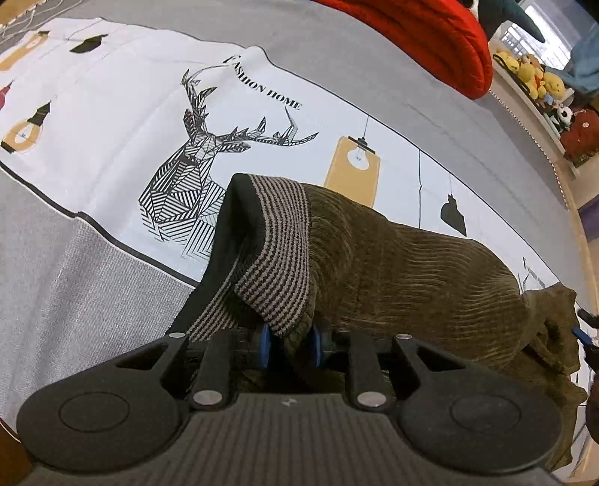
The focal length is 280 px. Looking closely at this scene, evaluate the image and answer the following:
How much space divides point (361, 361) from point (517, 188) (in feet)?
2.395

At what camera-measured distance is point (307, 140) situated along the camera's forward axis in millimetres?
294

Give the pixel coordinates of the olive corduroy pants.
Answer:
(404,268)

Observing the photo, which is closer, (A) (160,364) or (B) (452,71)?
(A) (160,364)

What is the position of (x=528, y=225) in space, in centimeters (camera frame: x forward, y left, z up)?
(47.1, -54.5, 5.9)

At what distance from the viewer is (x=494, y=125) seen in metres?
0.630

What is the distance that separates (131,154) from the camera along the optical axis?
0.205m

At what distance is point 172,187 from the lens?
8.48 inches

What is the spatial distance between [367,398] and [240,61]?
0.369 metres

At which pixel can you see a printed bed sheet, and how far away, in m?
(112,111), 0.212 m

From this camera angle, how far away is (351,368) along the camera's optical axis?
0.244 ft

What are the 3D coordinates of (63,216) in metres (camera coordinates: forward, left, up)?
(0.164, 0.180, 0.027)

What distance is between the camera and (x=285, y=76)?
1.093 ft

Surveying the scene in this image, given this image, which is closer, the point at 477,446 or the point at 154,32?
the point at 477,446

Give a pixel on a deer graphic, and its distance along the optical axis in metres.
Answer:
(198,165), 0.232 metres

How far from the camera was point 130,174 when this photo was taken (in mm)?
200

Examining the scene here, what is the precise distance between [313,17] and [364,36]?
131mm

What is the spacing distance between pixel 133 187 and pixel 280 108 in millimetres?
193

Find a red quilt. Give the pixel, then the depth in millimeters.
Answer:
(423, 33), 500 millimeters

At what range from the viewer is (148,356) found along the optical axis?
3.11 inches

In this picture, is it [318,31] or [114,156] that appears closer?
[114,156]
